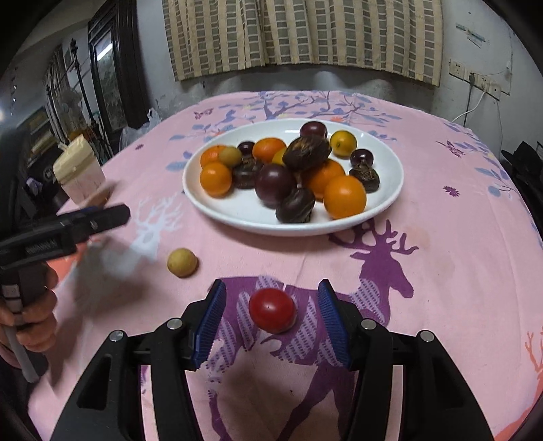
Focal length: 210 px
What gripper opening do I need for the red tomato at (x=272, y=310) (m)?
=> Looks like 0.031 metres.
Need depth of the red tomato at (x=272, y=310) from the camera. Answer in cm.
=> Maybe 12.0 centimetres.
